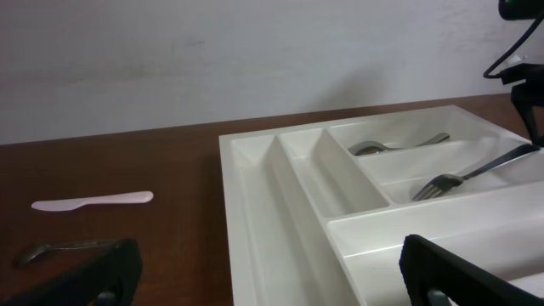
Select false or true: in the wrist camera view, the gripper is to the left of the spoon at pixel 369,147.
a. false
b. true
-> b
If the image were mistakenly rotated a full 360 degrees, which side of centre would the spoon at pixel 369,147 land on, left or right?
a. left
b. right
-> b
